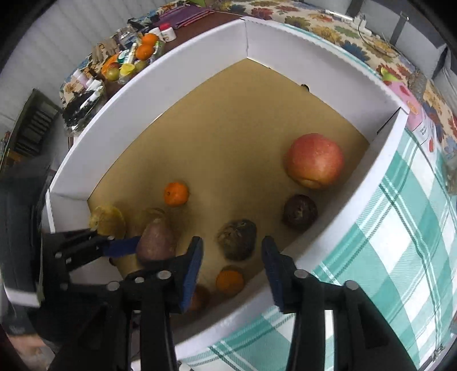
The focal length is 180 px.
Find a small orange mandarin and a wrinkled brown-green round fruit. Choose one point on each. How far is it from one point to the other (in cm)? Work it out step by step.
Small orange mandarin: at (176, 194), depth ~ 21.4 cm
Wrinkled brown-green round fruit: at (237, 238), depth ~ 19.9 cm
Offset in the image plane ~ 9.1 cm
Depth offset = 21.4 - 19.9 = 1.5 cm
Distance = sqrt(offset in the image plane**2 + depth offset**2) = sqrt(9.1**2 + 1.5**2) = 9.2 cm
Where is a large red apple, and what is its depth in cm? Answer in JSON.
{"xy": [314, 160], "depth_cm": 16.0}
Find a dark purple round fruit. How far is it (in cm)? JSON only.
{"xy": [299, 210], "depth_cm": 18.5}
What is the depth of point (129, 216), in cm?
24.2
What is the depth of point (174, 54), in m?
0.191
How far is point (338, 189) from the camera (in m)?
0.205
